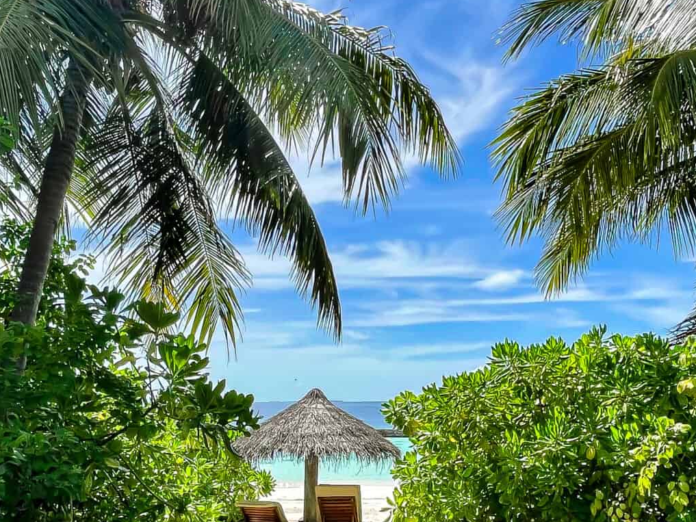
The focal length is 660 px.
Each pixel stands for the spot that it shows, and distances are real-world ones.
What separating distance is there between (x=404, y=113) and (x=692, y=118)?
3311 mm

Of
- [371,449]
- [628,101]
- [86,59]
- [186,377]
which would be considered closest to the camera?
[186,377]

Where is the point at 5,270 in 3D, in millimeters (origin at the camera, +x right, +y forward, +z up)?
(-1912, 3699, -63)

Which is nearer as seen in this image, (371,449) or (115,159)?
(115,159)

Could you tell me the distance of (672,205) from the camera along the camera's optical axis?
28.2ft

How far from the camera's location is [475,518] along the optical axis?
15.3 feet

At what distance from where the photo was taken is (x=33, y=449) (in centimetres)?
249

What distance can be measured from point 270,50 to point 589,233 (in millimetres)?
4781

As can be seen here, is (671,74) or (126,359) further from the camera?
(671,74)

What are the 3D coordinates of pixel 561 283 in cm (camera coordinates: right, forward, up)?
(272, 846, -31)

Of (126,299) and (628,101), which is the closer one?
(126,299)

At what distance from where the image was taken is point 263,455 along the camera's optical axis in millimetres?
11245

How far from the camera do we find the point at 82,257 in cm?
385

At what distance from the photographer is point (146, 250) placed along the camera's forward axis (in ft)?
25.1

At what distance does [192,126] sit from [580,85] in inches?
164

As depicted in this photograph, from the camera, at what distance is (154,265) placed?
7611 millimetres

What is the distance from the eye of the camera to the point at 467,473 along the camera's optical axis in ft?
15.4

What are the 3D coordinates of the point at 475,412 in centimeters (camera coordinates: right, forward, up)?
(95, 489, -114)

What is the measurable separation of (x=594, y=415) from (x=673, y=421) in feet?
1.50

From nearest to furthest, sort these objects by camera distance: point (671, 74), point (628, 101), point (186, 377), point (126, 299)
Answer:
point (186, 377) → point (126, 299) → point (671, 74) → point (628, 101)

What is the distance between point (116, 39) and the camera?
491 cm

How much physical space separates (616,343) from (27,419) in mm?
3552

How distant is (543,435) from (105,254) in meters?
5.58
